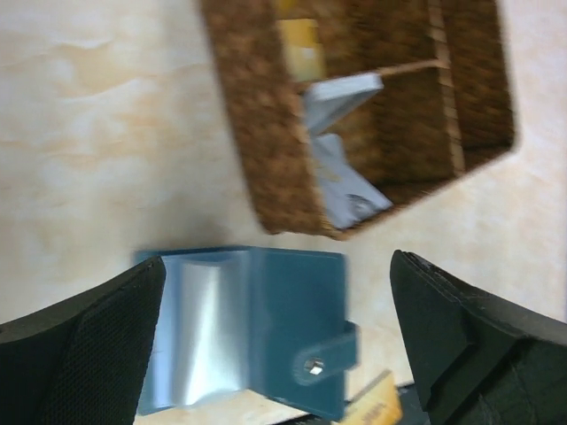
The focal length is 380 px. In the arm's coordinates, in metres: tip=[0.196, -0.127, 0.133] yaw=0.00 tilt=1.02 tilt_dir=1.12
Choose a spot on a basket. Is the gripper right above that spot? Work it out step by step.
Basket: at (432, 127)
Spot straight below the gripper: (173, 243)
Offset right in the image ≈ 0.196 m
Offset up in the image ≈ 0.091 m
Image right, in the arm's axes = (cos(yaw), sin(yaw)) = (cos(0.00), sin(0.00)) = (1.000, 0.000)
Image up, in the arm's axes = (-sin(yaw), cos(yaw)) = (0.000, 1.000)
Move = offset right × image right + offset up × image up = 0.196 × (1.000, 0.000) + 0.091 × (0.000, 1.000) = (0.196, 0.091) m
Target = tip + move = (0.196, -0.127) + (0.196, 0.091) = (0.392, -0.036) m
Distance to move = √(0.196² + 0.091²) = 0.216 m
Lined up (within 0.02 m)? 0.216 ≥ 0.02, so no
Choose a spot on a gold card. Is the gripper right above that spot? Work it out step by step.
Gold card: at (375, 405)
Spot straight below the gripper: (173, 243)
Offset right in the image ≈ 0.201 m
Offset up in the image ≈ -0.166 m
Image right, in the arm's axes = (cos(yaw), sin(yaw)) = (cos(0.00), sin(0.00)) = (1.000, 0.000)
Image up, in the arm's axes = (-sin(yaw), cos(yaw)) = (0.000, 1.000)
Move = offset right × image right + offset up × image up = 0.201 × (1.000, 0.000) + (-0.166) × (0.000, 1.000) = (0.201, -0.166) m
Target = tip + move = (0.196, -0.127) + (0.201, -0.166) = (0.397, -0.293) m
Distance to move = √(0.201² + (-0.166)²) = 0.261 m
Lined up (within 0.02 m)? 0.261 ≥ 0.02, so no
